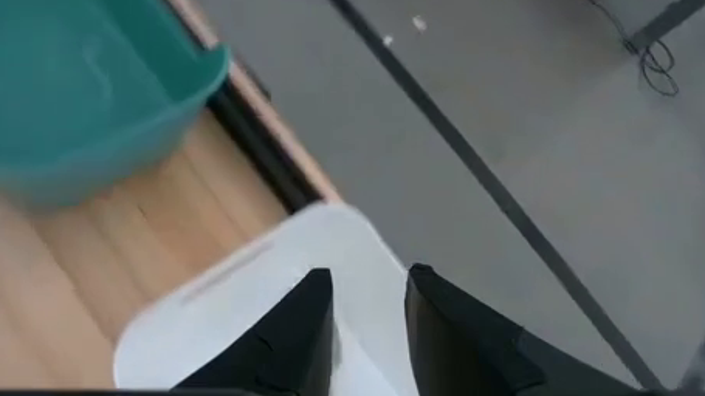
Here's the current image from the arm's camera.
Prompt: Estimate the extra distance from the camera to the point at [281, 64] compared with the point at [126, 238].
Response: 1.15 metres

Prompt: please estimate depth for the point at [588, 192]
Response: 1.76 metres

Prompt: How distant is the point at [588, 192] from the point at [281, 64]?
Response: 1.13 metres

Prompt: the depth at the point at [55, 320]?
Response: 0.25 metres

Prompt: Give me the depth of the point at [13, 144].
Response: 0.28 metres

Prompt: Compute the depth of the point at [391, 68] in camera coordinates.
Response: 1.61 metres

